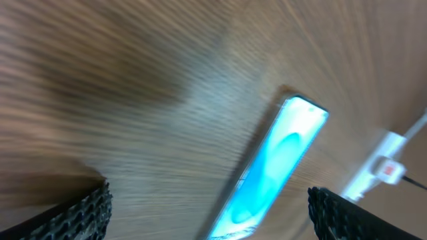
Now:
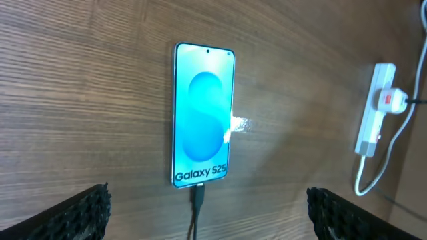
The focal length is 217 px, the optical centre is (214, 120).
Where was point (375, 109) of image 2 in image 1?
[373, 174]
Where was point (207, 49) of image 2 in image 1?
[312, 108]
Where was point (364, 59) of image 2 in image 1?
[387, 126]
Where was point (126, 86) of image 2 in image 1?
[212, 137]
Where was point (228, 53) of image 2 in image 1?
[325, 114]
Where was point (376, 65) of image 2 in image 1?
[389, 132]
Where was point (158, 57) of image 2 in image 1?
[262, 104]
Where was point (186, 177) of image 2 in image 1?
[218, 239]
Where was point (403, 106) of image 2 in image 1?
[394, 179]
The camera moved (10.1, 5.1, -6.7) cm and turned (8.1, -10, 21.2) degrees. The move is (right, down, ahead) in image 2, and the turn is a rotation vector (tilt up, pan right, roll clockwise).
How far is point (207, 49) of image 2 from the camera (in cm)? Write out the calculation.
In image 1: (312, 108)
Lens distortion: small
With the camera's turn undone = (312, 108) rotated by (-8.1, 10, -21.2) degrees = (353, 93)
Parallax in x = 353 - 207 = 146 px
Pixels from centre = 353 - 214 = 139 px
Depth = (focal length × move right - pixels from centre × move ahead) / parallax = (217 × 10.1 - 139 × (-6.7)) / 146 = (2191.7 - (-931.3)) / 146 = 3123 / 146 = 21.4 cm
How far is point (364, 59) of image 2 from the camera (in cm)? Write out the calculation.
In image 1: (387, 126)
Lens distortion: small
With the camera's turn undone = (387, 126) rotated by (-8.1, 10, -21.2) degrees = (451, 78)
Parallax in x = 451 - 364 = 87 px
Pixels from centre = 451 - 214 = 237 px
Depth = (focal length × move right - pixels from centre × move ahead) / parallax = (217 × 10.1 - 237 × (-6.7)) / 87 = (2191.7 - (-1587.9)) / 87 = 3779.6 / 87 = 43.4 cm
